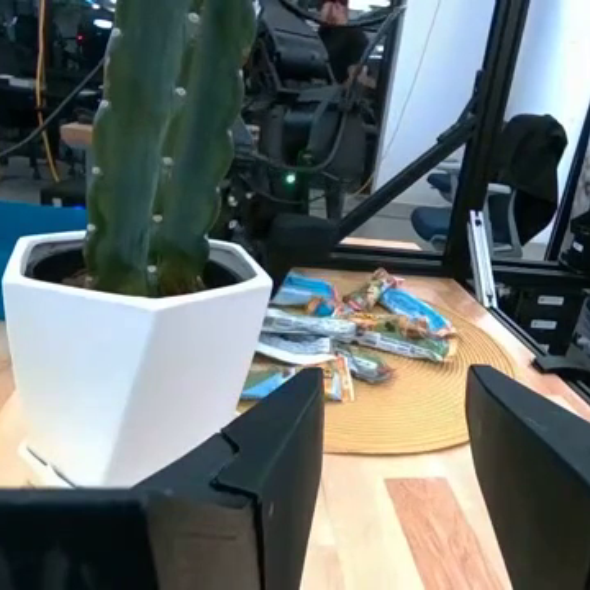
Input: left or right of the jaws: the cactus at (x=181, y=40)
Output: left
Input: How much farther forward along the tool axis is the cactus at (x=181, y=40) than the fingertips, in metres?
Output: 0.171
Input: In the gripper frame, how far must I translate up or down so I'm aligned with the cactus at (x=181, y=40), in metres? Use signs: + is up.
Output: 0.085
